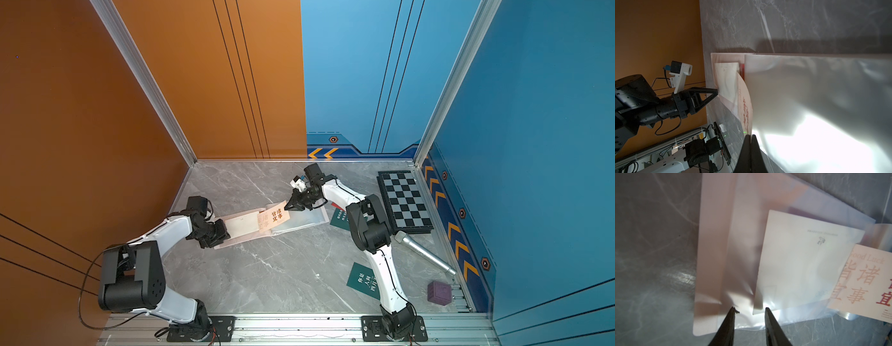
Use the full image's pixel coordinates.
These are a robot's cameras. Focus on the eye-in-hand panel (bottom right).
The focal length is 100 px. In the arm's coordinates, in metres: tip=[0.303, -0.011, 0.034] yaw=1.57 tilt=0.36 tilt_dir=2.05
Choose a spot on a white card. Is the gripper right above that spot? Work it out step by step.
White card: at (802, 270)
Spot straight below the gripper: (745, 300)
Error right in the picture ≈ 0.064 m
Error up in the picture ≈ 0.030 m
Picture right, in the arm's axes = (cos(yaw), sin(yaw)) = (cos(1.57), sin(1.57)) = (0.001, 1.000)
Picture up, in the arm's axes = (-sin(yaw), cos(yaw)) = (-1.000, 0.001)
Move = error right × picture right + error up × picture up = 0.064 × (0.001, 1.000) + 0.030 × (-1.000, 0.001) = (-0.030, 0.064) m
New position = tip + move = (0.303, -0.011) + (-0.030, 0.064) = (0.273, 0.053) m
Distance to move = √((-0.030)² + 0.064²) = 0.071 m
Lined up (within 0.02 m)? 0.071 ≥ 0.02, so no
